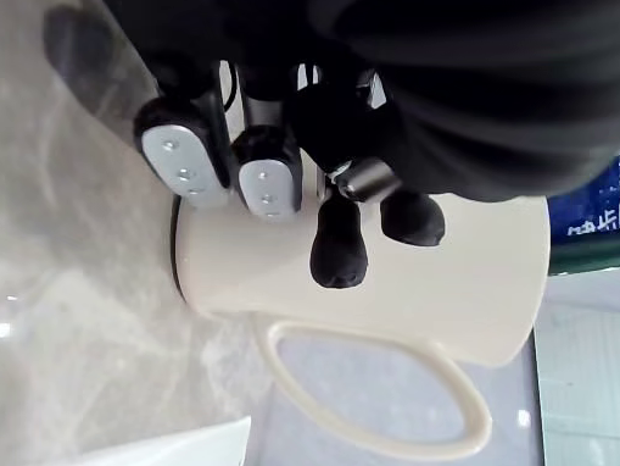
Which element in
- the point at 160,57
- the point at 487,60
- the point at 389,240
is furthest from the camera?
the point at 389,240

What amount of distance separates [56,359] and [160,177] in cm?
4.5

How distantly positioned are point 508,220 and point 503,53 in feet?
0.252

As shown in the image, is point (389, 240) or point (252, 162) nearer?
point (252, 162)

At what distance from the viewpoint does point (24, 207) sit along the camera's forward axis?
0.207 ft

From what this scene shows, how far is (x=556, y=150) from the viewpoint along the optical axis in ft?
0.166

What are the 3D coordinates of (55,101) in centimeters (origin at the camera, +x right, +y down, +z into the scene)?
(-4.5, -2.3, 6.7)

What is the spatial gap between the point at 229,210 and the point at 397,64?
0.082 metres

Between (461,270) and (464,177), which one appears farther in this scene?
(461,270)

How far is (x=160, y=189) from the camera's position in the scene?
0.350 ft

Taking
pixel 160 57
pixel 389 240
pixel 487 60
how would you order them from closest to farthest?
pixel 487 60 → pixel 160 57 → pixel 389 240

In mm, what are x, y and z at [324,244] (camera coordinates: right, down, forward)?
(4, 3, 103)

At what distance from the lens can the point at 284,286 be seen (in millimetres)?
131

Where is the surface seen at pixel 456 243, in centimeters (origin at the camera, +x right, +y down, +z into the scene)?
(4.8, 0.4, 11.8)

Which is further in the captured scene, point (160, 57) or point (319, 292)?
point (319, 292)

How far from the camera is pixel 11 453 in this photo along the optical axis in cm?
6.8

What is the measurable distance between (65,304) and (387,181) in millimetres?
72

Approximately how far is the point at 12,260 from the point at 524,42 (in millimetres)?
82

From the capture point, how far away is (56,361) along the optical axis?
0.248 feet

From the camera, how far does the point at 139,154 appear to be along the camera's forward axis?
0.301 feet

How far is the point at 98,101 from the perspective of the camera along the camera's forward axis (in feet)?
0.254

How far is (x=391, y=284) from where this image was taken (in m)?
0.127

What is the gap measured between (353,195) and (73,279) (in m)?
0.065
